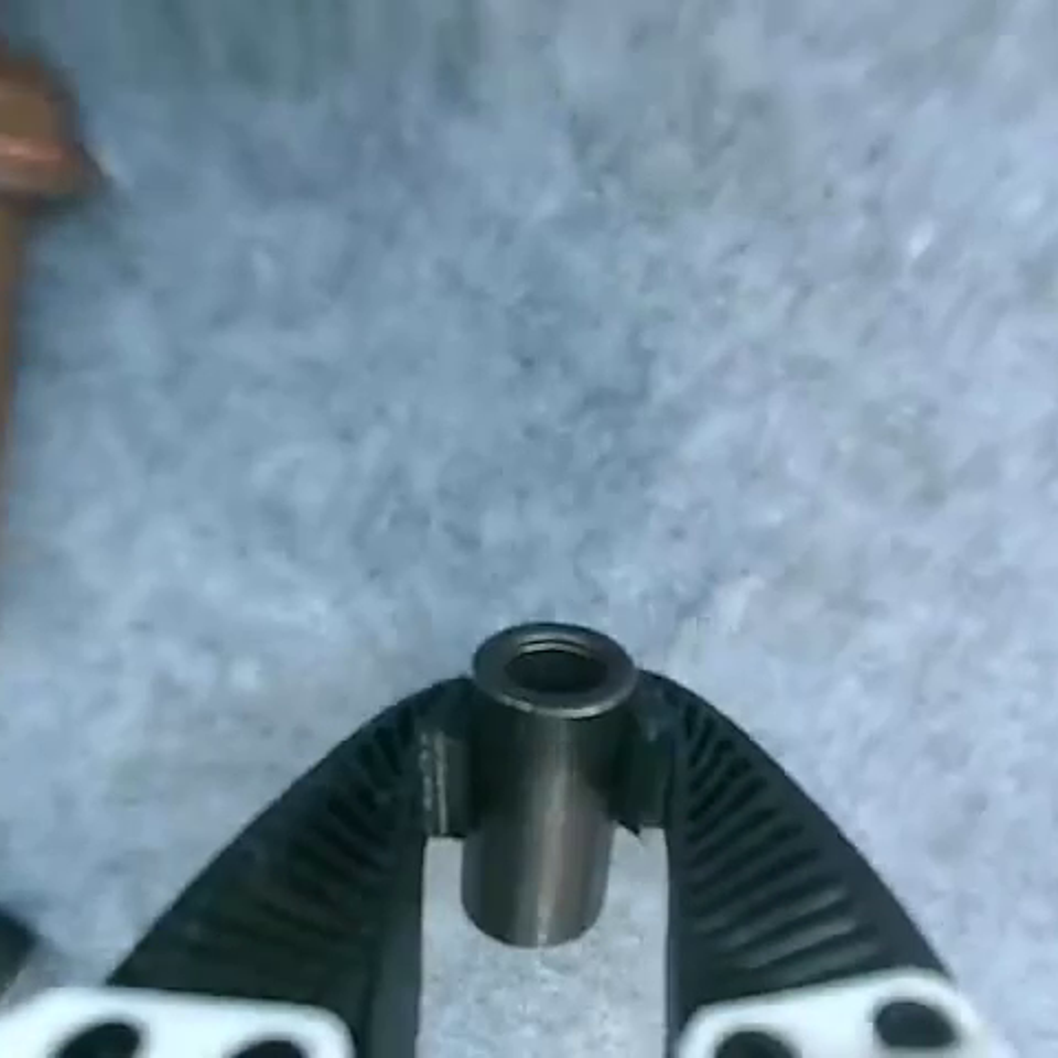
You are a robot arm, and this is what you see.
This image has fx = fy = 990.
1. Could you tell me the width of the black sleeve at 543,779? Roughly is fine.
2 cm.
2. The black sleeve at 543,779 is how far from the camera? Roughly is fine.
11 cm.
